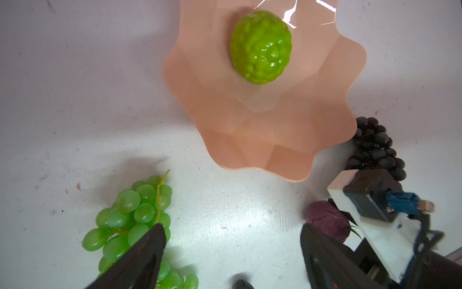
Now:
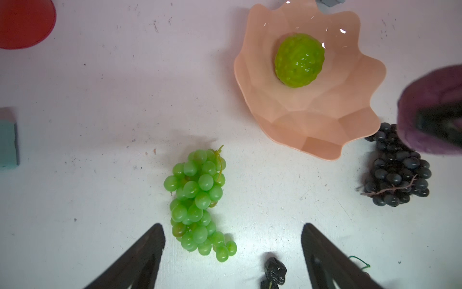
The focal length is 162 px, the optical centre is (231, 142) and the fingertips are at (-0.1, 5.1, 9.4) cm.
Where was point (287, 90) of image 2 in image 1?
[249, 87]
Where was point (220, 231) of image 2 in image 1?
[177, 267]
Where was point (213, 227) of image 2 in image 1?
[167, 267]
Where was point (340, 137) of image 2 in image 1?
[311, 144]
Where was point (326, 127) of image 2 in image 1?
[295, 132]
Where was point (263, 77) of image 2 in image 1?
[217, 70]
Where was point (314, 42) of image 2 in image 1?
[277, 24]
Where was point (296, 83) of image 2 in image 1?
[259, 81]
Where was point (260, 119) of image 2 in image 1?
[209, 137]
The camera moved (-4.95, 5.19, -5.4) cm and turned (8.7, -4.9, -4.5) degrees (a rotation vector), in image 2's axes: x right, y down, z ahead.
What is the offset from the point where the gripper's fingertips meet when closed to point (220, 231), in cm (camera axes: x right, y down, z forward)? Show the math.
Same point in image 1: (177, 267)
Lens distortion: small
With the camera's turn undone = (177, 267) rotated by (-8.7, 4.9, 4.5) degrees = (174, 302)
Disparity in y = 302 - 231 = 71 px
Pixels from centre = 302 - 142 = 160 px
Depth = (focal length · move down - pixels from centre · move ahead) / disparity = (162 · 5.19 - 160 · (-5.4)) / 71 = (840.78 - (-864)) / 71 = 1704.78 / 71 = 24.0 cm
Right of the camera ≈ -1.7 cm
Down from the camera ≈ 12.5 cm
From the fingertips = (right, down, depth) - fingertips = (-1.7, 12.5, 24.0) - (-0.1, 5.1, 9.4) = (-1.6, 7.4, 14.6) cm
Between the fingers? no
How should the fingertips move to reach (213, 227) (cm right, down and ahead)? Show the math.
Same point in image 1: (167, 267)
Lens distortion: small
With the camera's turn undone = (167, 267) rotated by (-8.7, 4.9, 4.5) degrees = (163, 300)
Disparity in y = 300 - 227 = 73 px
Pixels from centre = 300 - 142 = 158 px
Depth = (focal length · move down - pixels from centre · move ahead) / disparity = (162 · 5.19 - 158 · (-5.4)) / 73 = (840.78 - (-853.2)) / 73 = 1693.98 / 73 = 23.2 cm
Right of the camera ≈ -2.6 cm
Down from the camera ≈ 11.5 cm
From the fingertips = (right, down, depth) - fingertips = (-2.6, 11.5, 23.2) - (-0.1, 5.1, 9.4) = (-2.5, 6.4, 13.8) cm
Between the fingers? no
